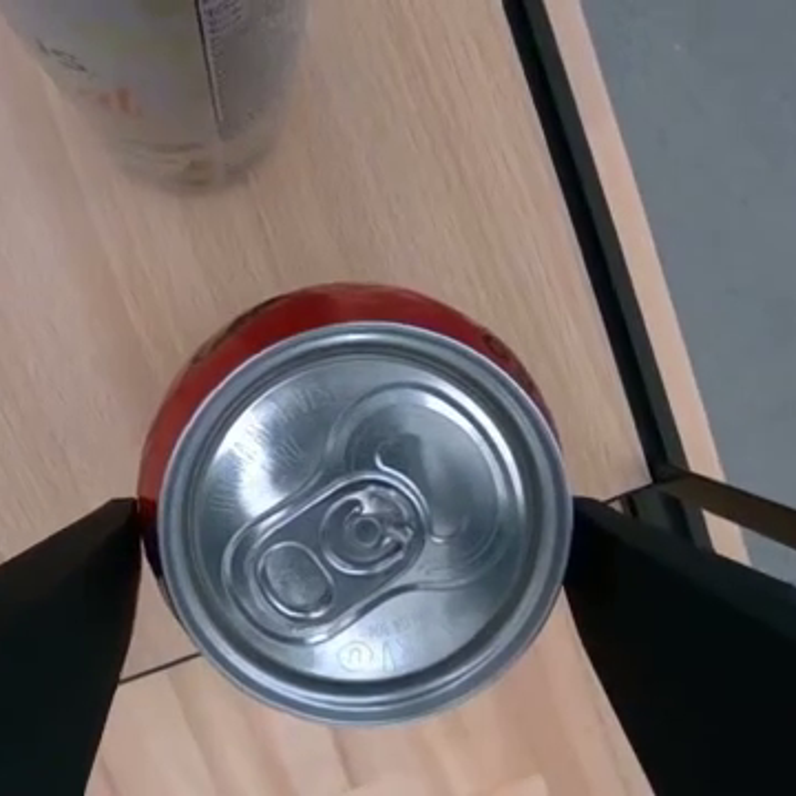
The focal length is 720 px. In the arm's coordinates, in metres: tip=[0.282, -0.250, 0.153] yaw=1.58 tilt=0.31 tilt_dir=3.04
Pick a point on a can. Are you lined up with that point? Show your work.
Can: at (357, 496)
Where the gripper would land: (362, 524)
Offset right in the image ~ -0.002 m
Offset up in the image ~ 0.007 m
Image right, in the arm's axes = (cos(yaw), sin(yaw)) = (cos(1.58), sin(1.58)) = (-0.009, 1.000)
Image up, in the arm's axes = (-sin(yaw), cos(yaw)) = (-1.000, -0.009)
Move = offset right * image right + offset up * image up = -0.002 * (-0.009, 1.000) + 0.007 * (-1.000, -0.009) = (-0.007, -0.002) m
Goal = tip + move = (0.282, -0.250) + (-0.007, -0.002) = (0.275, -0.252) m
Length of the move = sqrt((-0.007)**2 + (-0.002)**2) = 0.007 m
Lined up (within 0.02 m)? 0.007 < 0.02, so yes
